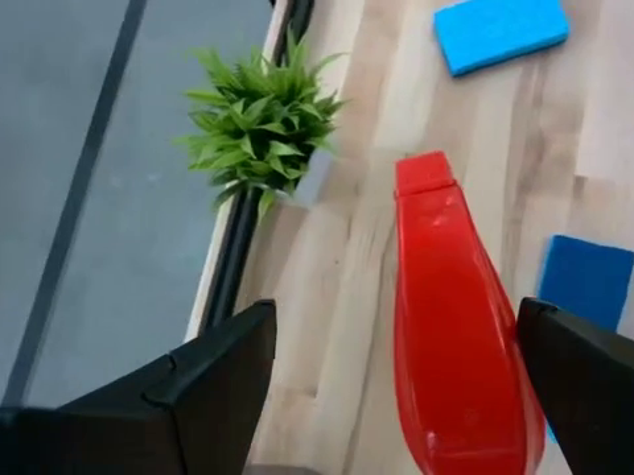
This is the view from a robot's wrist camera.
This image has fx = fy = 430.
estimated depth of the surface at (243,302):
16.0 inches
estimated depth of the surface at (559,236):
12.5 inches
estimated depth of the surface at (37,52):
67.1 inches
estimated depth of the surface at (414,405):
3.6 inches
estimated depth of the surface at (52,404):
55.1 inches
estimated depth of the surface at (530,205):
13.4 inches
